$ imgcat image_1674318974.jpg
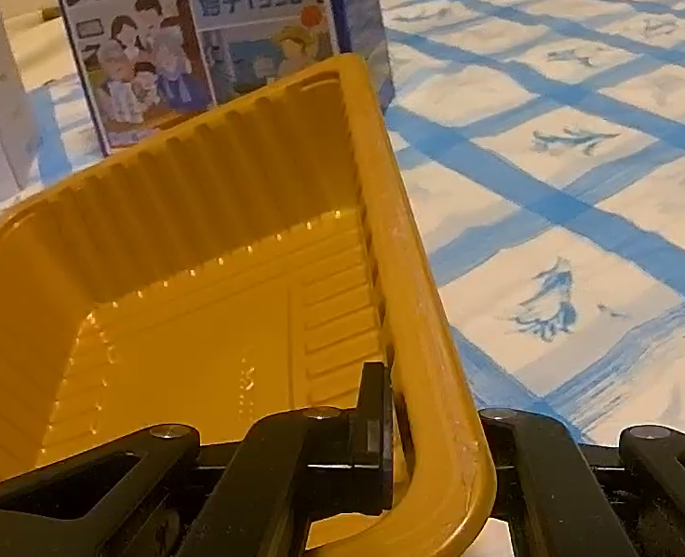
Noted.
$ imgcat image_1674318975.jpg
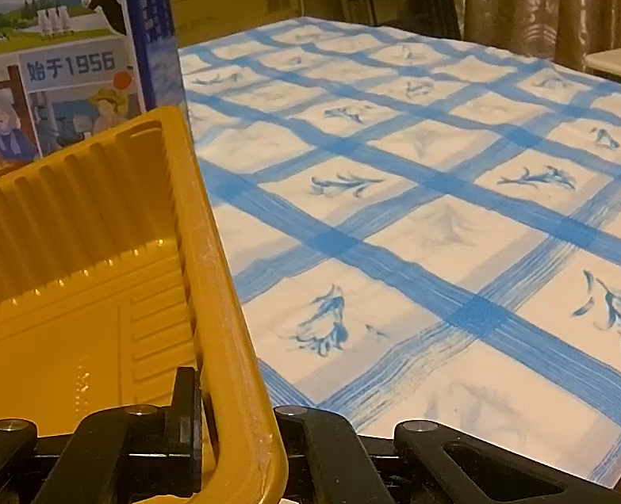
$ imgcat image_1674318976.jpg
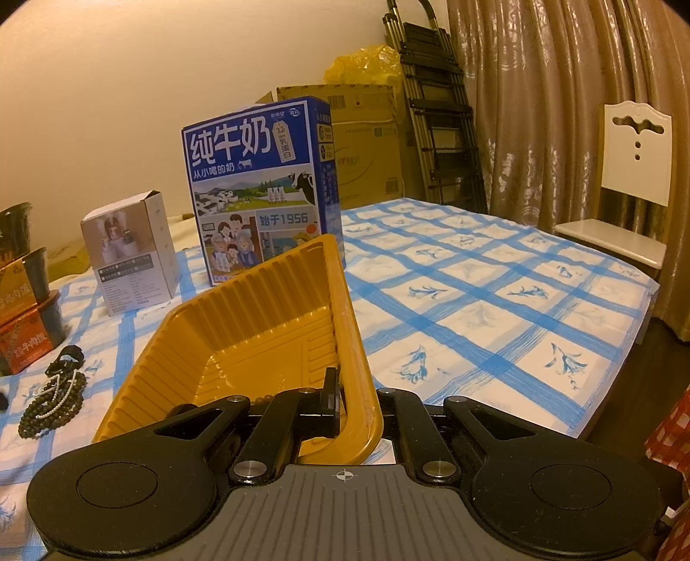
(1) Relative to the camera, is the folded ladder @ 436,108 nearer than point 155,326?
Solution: no
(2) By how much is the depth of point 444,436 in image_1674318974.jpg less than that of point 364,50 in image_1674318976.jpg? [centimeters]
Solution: 100 cm
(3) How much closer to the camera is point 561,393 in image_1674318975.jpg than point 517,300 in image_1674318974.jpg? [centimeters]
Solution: 5 cm
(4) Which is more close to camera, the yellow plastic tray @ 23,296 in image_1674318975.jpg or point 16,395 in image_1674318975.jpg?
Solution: point 16,395 in image_1674318975.jpg
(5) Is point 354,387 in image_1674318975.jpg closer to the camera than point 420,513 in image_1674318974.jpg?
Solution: no
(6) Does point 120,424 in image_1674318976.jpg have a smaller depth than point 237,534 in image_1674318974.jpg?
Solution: no
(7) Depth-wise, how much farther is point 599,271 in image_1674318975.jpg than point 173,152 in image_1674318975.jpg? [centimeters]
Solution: 9 cm
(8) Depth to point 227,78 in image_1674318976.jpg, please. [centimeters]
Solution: 104 cm
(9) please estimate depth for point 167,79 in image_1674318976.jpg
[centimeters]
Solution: 92 cm
